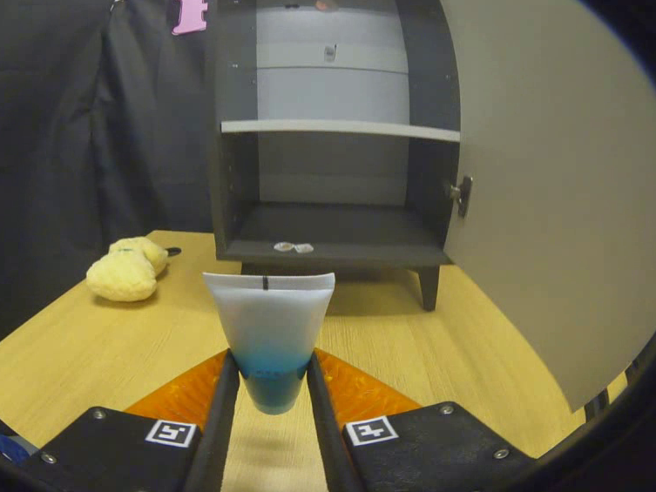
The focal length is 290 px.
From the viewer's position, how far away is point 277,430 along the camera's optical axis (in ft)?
0.760

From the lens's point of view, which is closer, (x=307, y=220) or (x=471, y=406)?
(x=471, y=406)

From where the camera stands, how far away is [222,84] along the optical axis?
30.4cm

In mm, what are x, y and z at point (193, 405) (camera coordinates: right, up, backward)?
(-47, -71, -83)

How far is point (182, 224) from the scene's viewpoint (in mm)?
850

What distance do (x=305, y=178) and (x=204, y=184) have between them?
0.407 m

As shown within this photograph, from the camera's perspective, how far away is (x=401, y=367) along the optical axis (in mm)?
331

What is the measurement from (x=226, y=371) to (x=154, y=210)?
924 mm

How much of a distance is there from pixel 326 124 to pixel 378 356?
1.124 ft

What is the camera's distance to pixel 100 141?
67.3 cm

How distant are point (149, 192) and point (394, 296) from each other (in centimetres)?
83.9

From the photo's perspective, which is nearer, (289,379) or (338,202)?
(289,379)

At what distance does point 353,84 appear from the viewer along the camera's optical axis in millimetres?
522

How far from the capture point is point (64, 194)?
612mm

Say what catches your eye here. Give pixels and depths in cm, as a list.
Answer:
- worktop (104,352): 28.5 cm
- open cabinet (334,83): 51.9 cm
- tube (270,336): 10.8 cm

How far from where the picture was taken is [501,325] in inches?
15.70

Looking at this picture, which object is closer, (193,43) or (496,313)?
(496,313)

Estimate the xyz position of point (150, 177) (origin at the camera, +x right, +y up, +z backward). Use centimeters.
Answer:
(-58.0, 26.1, -78.6)
